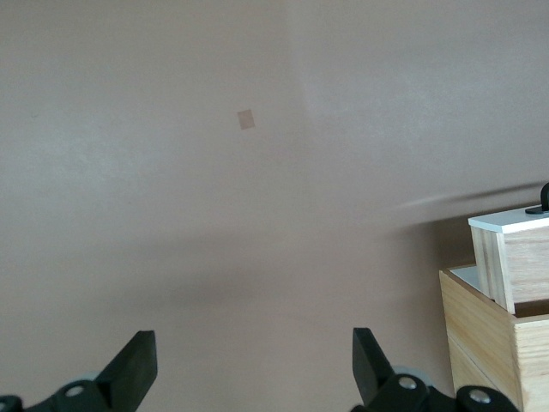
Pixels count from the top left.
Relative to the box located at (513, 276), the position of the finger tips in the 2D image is lower.
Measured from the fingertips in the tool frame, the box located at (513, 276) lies 12 inches right, 2 inches down and 10 inches forward.
